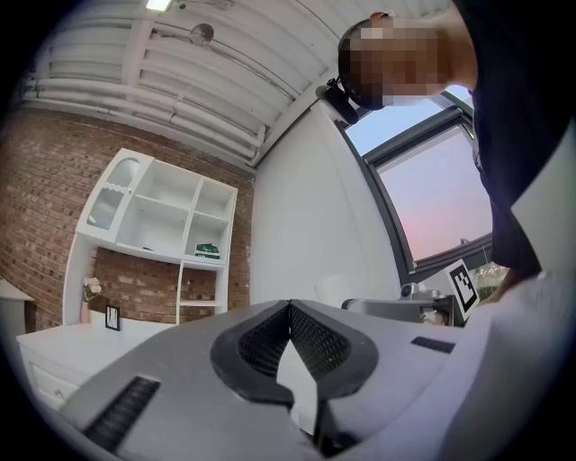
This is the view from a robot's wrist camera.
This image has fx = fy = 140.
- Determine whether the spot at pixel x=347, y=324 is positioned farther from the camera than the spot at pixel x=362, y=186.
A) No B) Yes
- A
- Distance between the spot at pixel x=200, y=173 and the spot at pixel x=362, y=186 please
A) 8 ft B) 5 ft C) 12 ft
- B
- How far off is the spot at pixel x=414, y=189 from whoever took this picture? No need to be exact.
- 2 ft
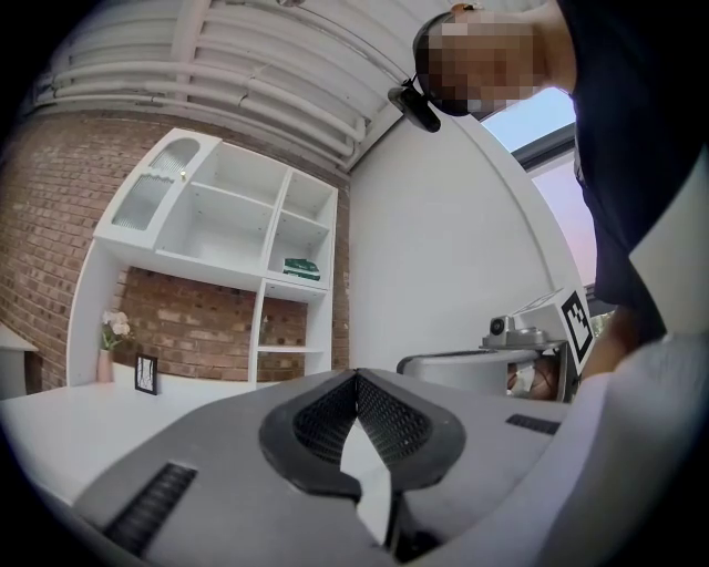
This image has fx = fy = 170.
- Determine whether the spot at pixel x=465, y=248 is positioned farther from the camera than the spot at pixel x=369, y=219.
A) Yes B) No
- B
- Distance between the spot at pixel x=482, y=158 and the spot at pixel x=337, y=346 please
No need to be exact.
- 4 ft
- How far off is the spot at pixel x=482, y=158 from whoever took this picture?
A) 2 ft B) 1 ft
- A
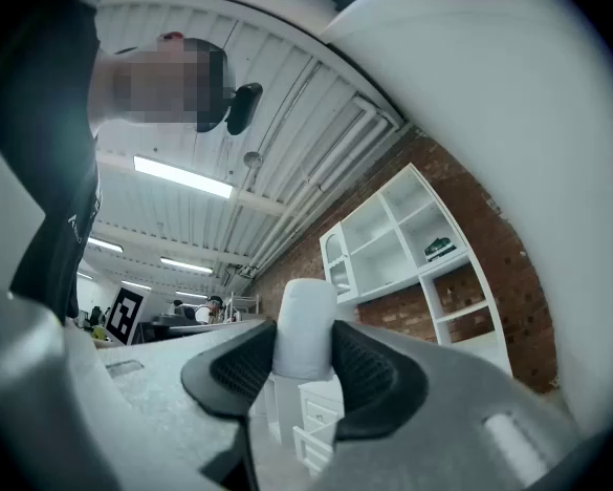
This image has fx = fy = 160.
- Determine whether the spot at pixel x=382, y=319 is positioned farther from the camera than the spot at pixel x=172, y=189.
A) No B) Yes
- A
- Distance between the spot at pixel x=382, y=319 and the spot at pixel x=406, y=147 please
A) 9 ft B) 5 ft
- B
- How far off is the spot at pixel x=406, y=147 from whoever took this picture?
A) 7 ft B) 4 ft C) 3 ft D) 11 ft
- B
